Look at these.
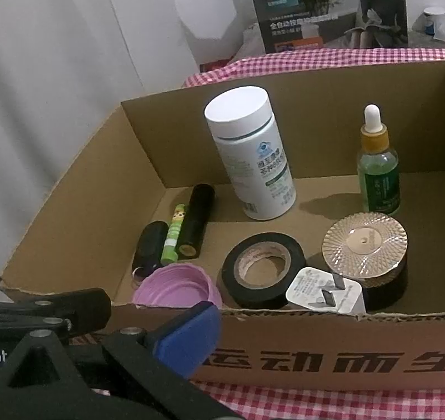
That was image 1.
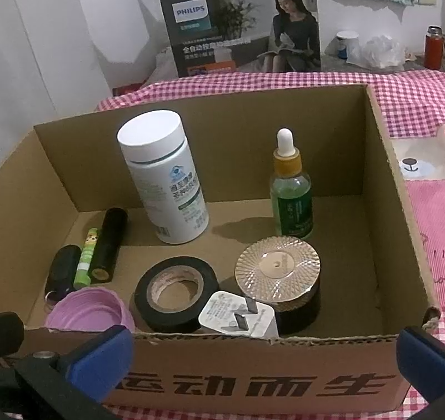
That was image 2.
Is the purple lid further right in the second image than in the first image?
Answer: No.
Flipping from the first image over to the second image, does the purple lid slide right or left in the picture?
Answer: Left.
